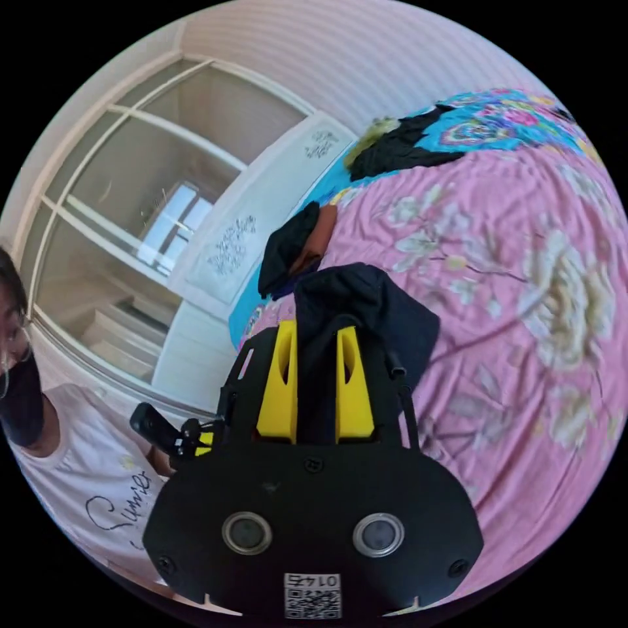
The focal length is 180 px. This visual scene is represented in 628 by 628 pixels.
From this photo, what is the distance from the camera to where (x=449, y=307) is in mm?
211

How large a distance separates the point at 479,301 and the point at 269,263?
1.903 feet

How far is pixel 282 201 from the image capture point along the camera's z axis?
109.4cm

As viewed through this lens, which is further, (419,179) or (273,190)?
(273,190)

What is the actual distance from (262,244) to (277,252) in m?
0.689

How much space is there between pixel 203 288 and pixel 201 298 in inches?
2.56

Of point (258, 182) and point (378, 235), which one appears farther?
point (258, 182)

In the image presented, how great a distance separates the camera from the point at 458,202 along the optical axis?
0.764 ft

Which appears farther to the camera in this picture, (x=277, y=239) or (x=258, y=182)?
(x=258, y=182)

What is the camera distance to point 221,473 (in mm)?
39

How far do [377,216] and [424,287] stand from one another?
26.5cm

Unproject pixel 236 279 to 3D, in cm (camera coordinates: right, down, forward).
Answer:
(-50.6, -27.1, 110.9)

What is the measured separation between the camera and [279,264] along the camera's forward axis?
54.8cm

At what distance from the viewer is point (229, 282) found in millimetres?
1098

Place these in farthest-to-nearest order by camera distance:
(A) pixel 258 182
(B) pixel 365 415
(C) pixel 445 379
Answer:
(A) pixel 258 182 > (C) pixel 445 379 > (B) pixel 365 415

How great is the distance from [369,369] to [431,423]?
0.168 metres

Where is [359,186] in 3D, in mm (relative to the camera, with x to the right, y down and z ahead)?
(184, -555, 623)

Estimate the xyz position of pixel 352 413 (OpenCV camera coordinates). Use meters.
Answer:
(0.014, 0.035, 0.064)

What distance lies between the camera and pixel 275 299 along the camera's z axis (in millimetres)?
658

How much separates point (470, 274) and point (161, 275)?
1.509m

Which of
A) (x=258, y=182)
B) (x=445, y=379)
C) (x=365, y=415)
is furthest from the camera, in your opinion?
(x=258, y=182)

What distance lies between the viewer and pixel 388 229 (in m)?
0.366

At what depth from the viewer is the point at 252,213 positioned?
3.416ft
